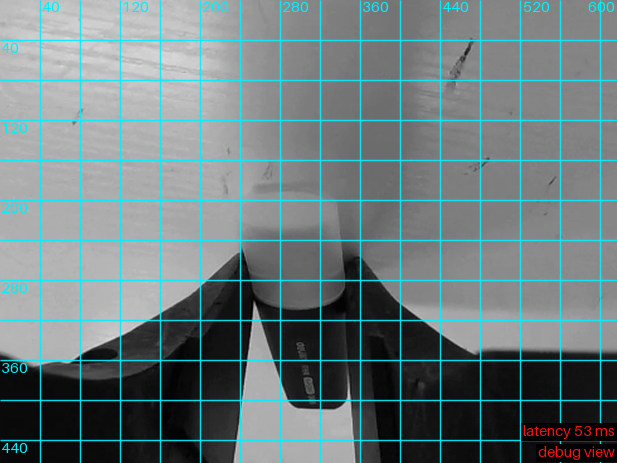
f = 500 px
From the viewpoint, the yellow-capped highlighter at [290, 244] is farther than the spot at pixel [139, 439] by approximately 6.2 centimeters.
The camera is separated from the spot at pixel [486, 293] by 15.5 centimeters.
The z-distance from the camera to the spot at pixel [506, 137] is 11.1 centimeters.
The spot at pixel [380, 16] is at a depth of 9.2 centimeters.
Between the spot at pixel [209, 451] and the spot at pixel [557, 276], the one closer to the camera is the spot at pixel [209, 451].
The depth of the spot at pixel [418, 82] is 10.2 centimeters.
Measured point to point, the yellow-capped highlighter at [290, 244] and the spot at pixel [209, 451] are 5.2 centimeters apart.
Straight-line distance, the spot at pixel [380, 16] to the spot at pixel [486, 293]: 9.7 centimeters.
